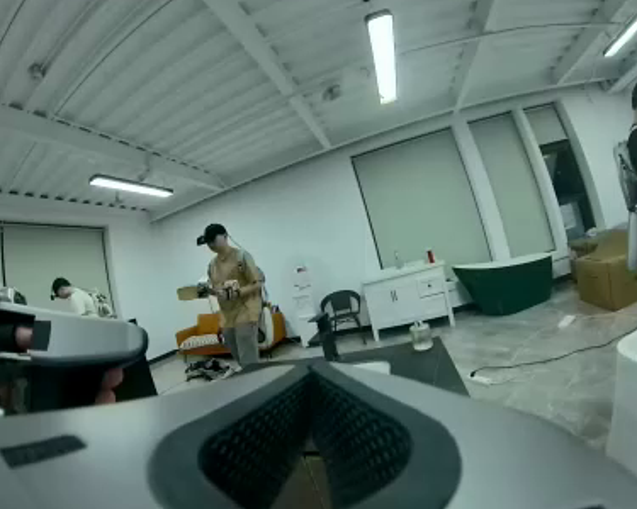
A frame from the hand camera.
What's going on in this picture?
Seen past a gripper in the foreground, people in dark caps are busy in a bright white room with furniture, a green tub and cardboard boxes, one of them standing and looking down at something in their hands.
Depth to the bottle @ (422, 335), please. Answer in a sentence.
The bottle @ (422, 335) sits about 81 cm away.
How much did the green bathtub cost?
Can't tell from the photo.
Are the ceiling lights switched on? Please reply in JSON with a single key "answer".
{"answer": "yes"}
